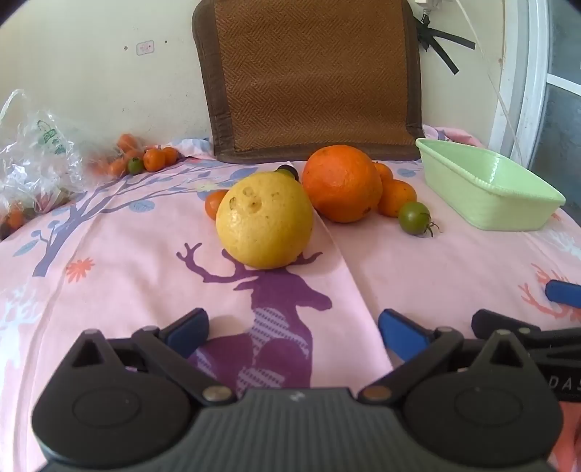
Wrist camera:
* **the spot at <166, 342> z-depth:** 3.6 inches
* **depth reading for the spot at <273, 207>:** 6.1 inches
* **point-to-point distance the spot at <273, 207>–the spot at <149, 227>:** 5.6 inches
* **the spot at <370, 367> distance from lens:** 4.9 inches
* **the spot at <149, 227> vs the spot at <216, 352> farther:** The spot at <149, 227>
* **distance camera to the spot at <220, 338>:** 5.4 inches
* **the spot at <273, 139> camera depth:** 16.6 inches
